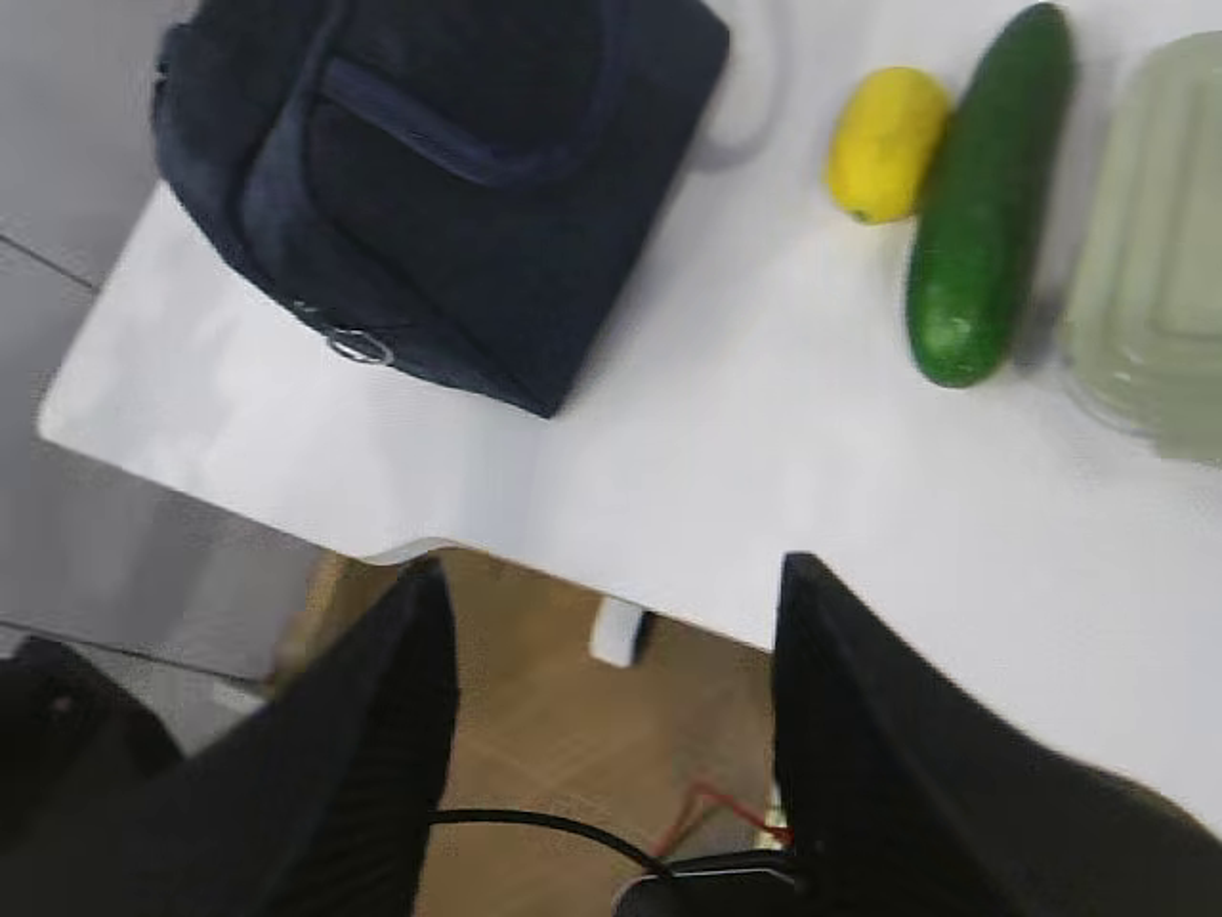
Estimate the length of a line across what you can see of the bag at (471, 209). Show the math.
Actual size ~ 21.3 cm
Edge pixels: (186, 209), (659, 209)
Size in the image = 659 - 186 = 473 px
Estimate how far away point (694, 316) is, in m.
0.439
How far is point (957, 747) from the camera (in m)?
0.076
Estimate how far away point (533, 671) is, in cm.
139.3
